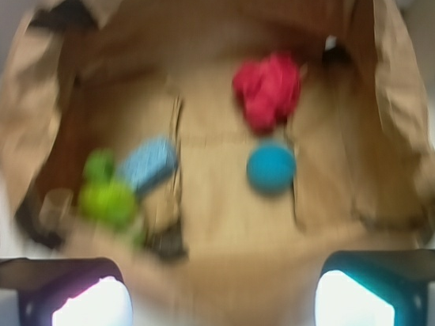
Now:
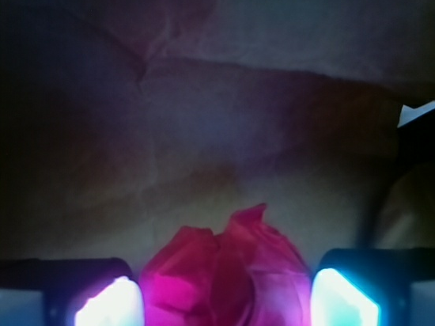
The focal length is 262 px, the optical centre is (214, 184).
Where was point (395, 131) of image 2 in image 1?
[324, 51]
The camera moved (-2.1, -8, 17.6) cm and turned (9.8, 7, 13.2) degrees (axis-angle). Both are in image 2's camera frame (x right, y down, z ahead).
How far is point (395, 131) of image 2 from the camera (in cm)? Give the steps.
Match in image 1: (324, 51)
Lens distortion: too large to triangulate
Depth by eye ≈ 9.5 cm
